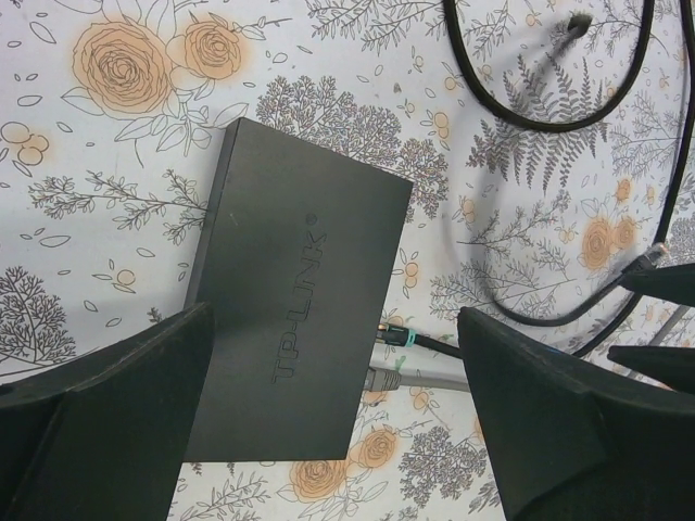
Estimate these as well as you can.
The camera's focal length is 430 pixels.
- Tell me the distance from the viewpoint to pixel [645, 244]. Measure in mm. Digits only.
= 397
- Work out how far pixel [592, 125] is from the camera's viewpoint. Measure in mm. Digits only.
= 339
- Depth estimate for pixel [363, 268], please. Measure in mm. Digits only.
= 224
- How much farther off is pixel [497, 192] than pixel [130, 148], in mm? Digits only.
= 108
